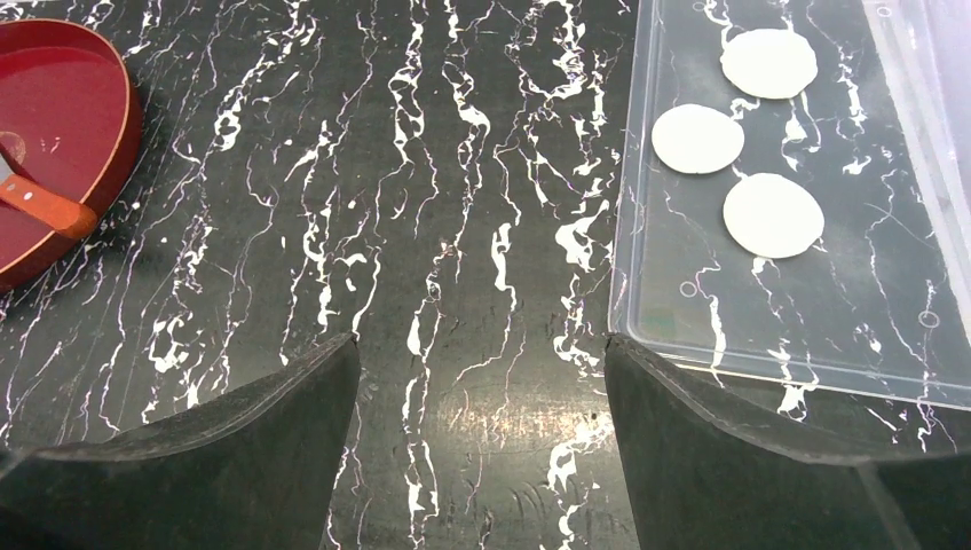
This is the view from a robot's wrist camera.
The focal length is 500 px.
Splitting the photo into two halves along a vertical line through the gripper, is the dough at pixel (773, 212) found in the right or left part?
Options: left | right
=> right
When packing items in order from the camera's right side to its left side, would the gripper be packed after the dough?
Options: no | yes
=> yes
